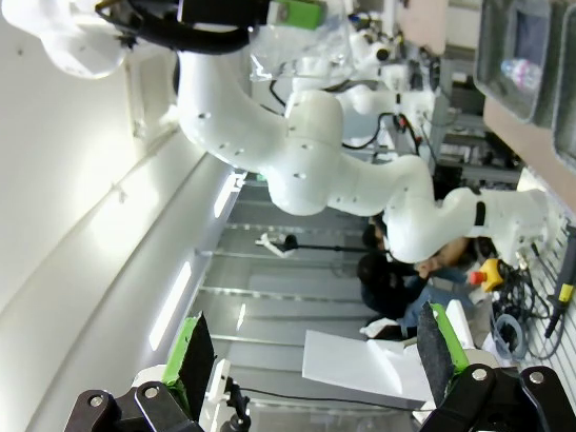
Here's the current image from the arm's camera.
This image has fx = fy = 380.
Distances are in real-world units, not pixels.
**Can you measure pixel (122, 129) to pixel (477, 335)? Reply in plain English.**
The vector from pixel (122, 129) to pixel (477, 335) has a length of 2.98 metres.

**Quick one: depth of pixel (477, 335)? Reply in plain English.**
In camera coordinates, pixel (477, 335) has a depth of 2.57 metres.

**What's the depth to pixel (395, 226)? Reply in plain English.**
Pixel (395, 226) lies at roughly 0.82 metres from the camera.

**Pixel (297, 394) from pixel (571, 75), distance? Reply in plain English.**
The 3D distance between pixel (297, 394) and pixel (571, 75) comes to 3.24 metres.

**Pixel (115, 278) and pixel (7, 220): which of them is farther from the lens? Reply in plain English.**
Between pixel (115, 278) and pixel (7, 220), the object deeper in the scene is pixel (115, 278).

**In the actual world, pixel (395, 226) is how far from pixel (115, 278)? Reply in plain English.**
The estimated distance from pixel (115, 278) to pixel (395, 226) is 2.20 metres.

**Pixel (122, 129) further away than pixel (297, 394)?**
No

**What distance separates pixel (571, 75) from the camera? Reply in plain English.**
The picture puts pixel (571, 75) at a depth of 0.40 metres.

